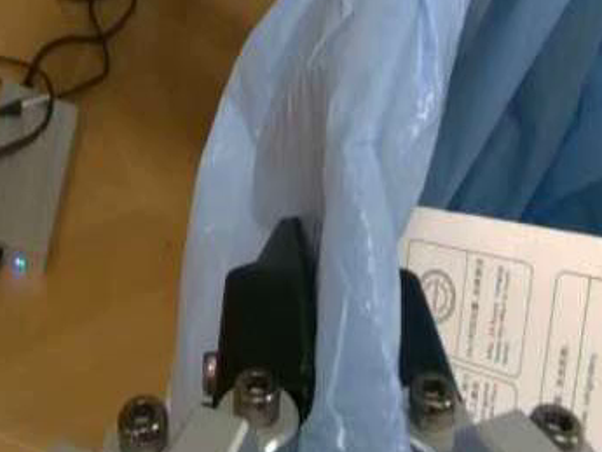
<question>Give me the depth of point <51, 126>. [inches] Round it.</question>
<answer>I'd estimate 39 inches.</answer>
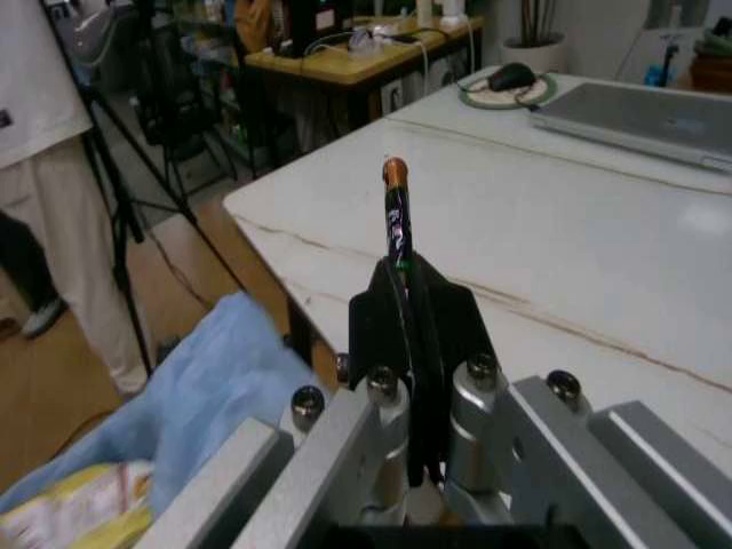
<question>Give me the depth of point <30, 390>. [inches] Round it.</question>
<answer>I'd estimate 65 inches.</answer>
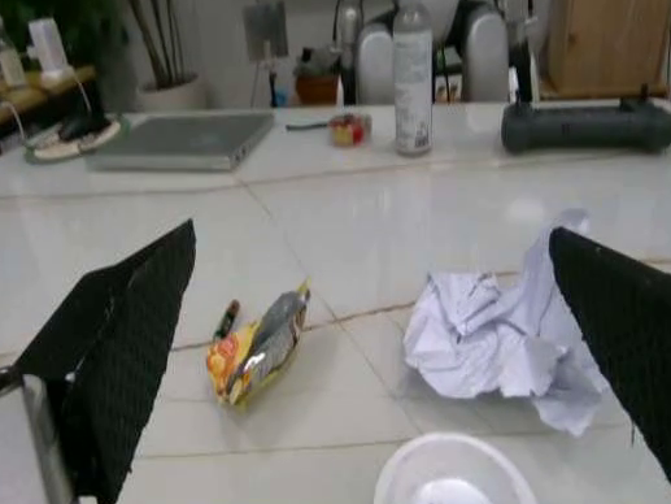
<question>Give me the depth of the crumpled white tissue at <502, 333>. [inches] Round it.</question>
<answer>I'd estimate 13 inches.</answer>
